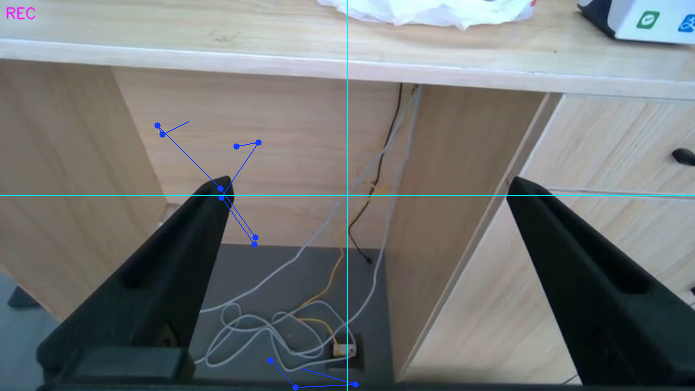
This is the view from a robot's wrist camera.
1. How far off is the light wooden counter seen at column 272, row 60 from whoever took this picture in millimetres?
331 millimeters.
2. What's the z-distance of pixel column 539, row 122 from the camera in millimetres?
388 millimeters.
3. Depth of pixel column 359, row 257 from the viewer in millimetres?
1359 millimeters.
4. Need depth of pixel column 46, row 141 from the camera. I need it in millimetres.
713 millimeters.
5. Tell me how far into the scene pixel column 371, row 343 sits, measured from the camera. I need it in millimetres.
1167 millimeters.
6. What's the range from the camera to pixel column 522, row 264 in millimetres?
566 millimeters.
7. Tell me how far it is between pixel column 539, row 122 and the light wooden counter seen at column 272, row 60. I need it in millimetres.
278 millimeters.
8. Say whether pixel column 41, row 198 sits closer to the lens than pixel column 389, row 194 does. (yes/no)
Yes.
